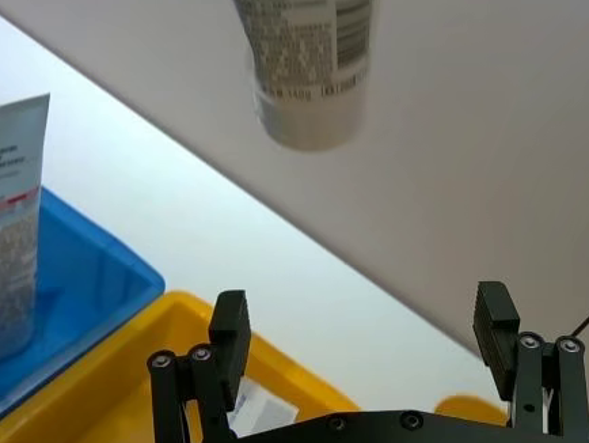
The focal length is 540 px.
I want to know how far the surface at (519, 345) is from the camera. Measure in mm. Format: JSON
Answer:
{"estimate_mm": 145}
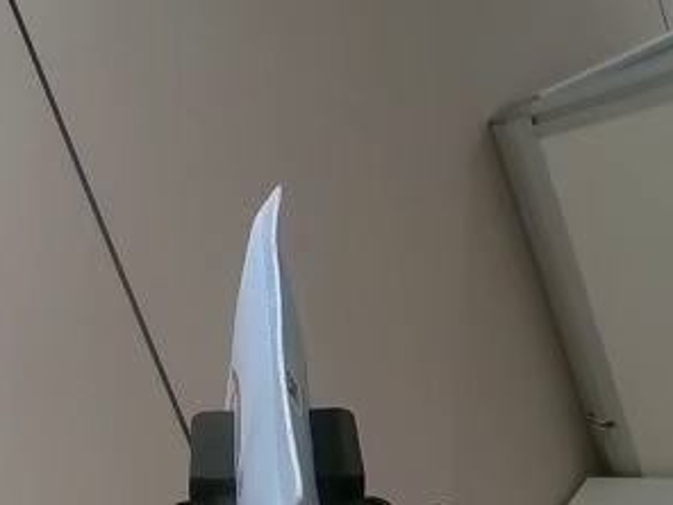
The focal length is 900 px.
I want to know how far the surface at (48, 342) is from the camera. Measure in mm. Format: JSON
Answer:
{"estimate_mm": 462}
